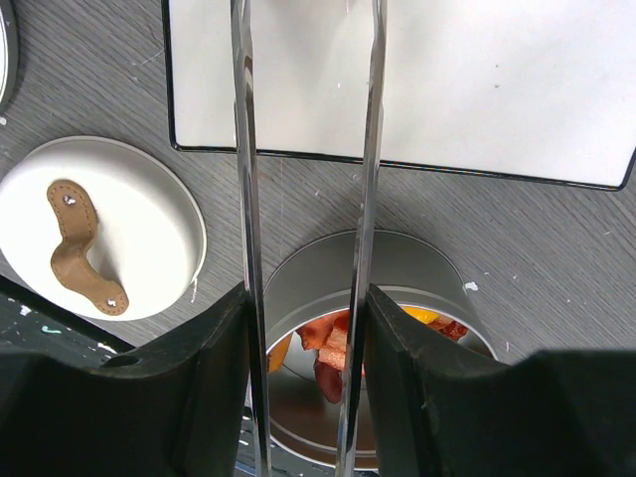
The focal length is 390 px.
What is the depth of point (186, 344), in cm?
8.5
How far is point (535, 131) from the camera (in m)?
0.180
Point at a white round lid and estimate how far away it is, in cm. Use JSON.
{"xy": [149, 245], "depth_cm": 20.5}
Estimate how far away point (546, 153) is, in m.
0.182
